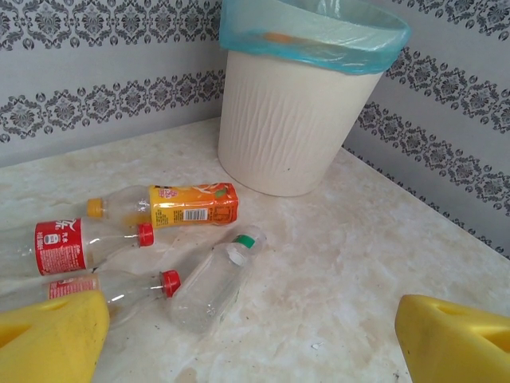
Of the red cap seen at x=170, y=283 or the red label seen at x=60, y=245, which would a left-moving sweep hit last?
the red label

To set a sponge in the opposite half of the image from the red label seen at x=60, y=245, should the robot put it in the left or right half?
right

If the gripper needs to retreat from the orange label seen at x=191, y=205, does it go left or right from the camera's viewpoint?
right

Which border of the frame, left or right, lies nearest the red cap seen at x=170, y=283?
left

